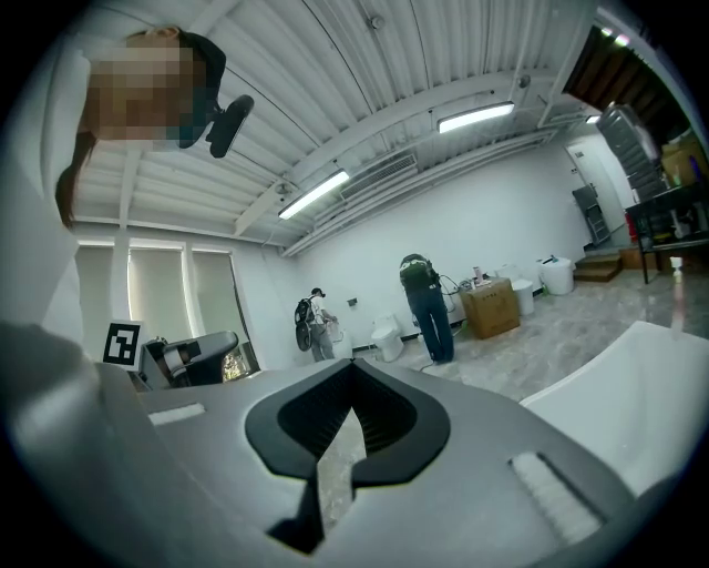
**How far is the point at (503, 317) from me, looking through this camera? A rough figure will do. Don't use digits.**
one hundred sixty-three centimetres

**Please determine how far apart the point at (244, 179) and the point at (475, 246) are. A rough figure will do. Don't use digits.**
three hundred fifty centimetres

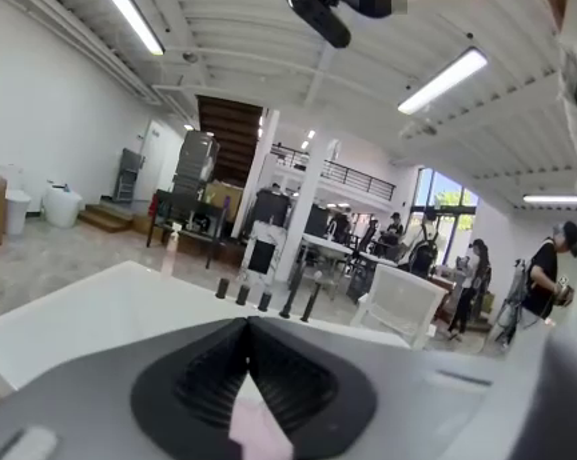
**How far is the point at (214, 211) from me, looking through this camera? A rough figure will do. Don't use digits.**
two hundred forty-six centimetres

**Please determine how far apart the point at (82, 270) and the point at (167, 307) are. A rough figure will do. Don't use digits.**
one hundred forty-nine centimetres

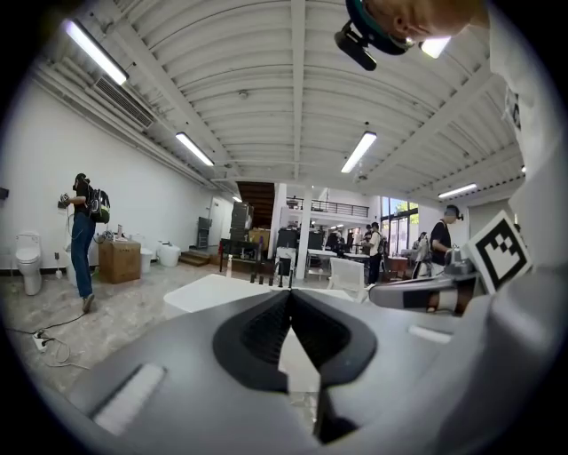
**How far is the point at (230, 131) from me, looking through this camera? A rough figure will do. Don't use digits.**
two hundred six centimetres

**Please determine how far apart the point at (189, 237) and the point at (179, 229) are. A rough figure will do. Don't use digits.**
fifty-two centimetres

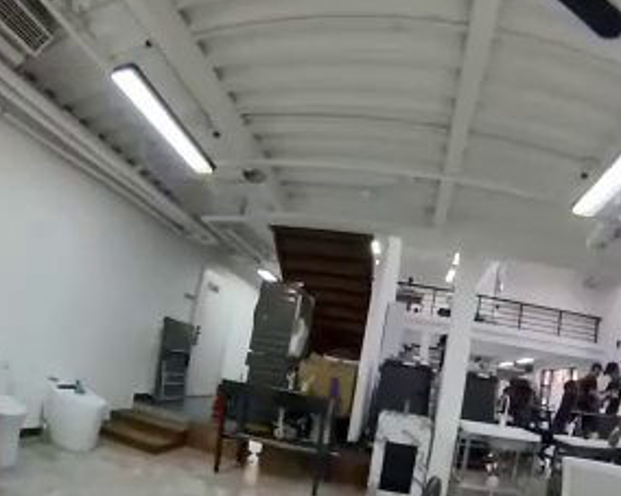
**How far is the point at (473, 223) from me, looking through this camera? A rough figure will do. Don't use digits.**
three hundred sixteen centimetres

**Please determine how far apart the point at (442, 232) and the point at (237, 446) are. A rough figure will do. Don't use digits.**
two hundred ninety-nine centimetres

